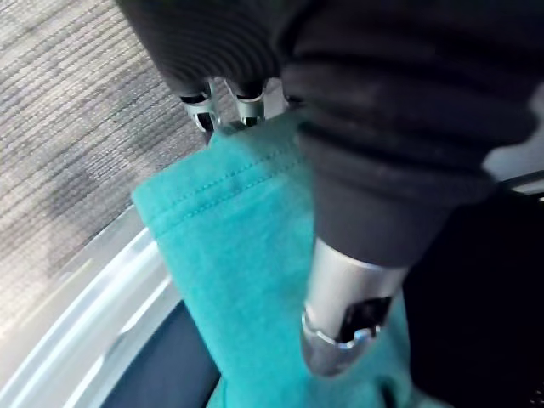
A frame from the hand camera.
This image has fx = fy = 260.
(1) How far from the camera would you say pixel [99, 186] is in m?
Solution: 0.318 metres
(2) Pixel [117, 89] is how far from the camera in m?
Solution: 0.296 metres
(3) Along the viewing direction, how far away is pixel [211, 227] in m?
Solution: 0.079 metres
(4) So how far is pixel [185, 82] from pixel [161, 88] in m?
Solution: 0.254 metres
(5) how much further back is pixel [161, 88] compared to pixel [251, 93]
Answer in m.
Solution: 0.167 metres
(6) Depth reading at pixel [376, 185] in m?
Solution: 0.053 metres
